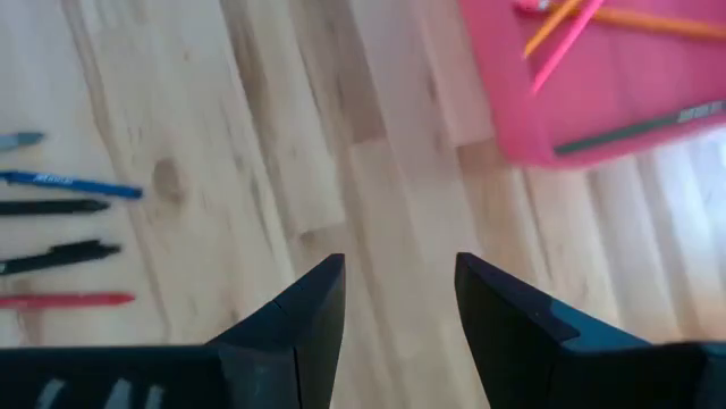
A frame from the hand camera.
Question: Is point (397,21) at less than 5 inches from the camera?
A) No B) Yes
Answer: A

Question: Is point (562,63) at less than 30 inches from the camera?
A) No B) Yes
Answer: B

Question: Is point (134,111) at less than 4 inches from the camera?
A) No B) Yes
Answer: A

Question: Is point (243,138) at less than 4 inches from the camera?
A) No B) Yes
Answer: A

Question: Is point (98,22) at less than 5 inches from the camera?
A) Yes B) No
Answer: B

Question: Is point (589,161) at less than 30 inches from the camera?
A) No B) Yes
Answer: B

